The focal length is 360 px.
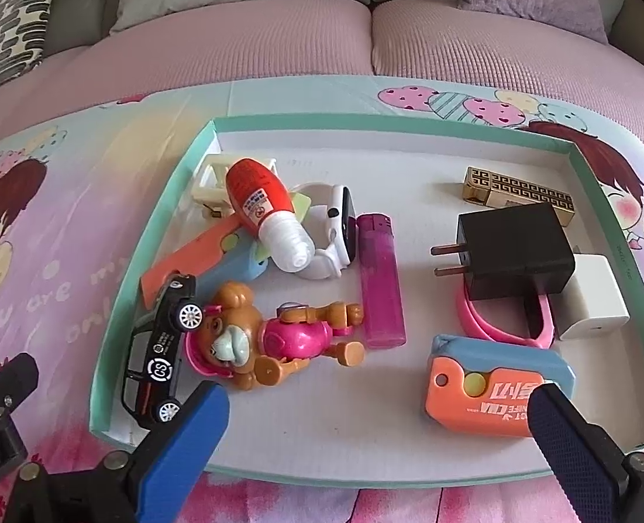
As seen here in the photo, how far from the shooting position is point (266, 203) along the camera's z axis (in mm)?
163

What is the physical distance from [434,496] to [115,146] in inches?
14.99

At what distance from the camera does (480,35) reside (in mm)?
449

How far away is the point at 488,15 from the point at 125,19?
0.815 metres

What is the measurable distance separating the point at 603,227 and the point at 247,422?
0.252 meters

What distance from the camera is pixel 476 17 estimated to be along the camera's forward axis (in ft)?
1.730

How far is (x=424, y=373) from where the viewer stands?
0.162m

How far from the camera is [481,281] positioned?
149 millimetres

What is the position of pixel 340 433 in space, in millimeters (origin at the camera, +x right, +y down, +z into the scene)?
(6, 77, 149)

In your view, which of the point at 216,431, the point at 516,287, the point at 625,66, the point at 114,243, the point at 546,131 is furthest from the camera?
the point at 625,66

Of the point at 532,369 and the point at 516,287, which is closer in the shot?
the point at 532,369

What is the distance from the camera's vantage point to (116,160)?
0.954 ft

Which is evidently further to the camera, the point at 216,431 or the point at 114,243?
the point at 114,243

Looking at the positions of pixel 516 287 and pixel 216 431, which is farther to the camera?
pixel 516 287

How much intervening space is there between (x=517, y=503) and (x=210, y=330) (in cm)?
16.1

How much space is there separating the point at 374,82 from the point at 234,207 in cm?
24.6

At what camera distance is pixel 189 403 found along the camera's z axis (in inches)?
3.67

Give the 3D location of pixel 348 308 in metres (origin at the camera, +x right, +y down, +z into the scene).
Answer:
(0.013, 0.023, 0.175)

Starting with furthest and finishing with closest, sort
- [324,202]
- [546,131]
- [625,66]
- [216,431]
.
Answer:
1. [625,66]
2. [546,131]
3. [324,202]
4. [216,431]

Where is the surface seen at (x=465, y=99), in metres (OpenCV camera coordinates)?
(0.139, -0.167, 0.317)

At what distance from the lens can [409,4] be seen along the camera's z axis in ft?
2.073

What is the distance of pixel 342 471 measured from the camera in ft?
0.455

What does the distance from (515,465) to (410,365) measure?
72mm
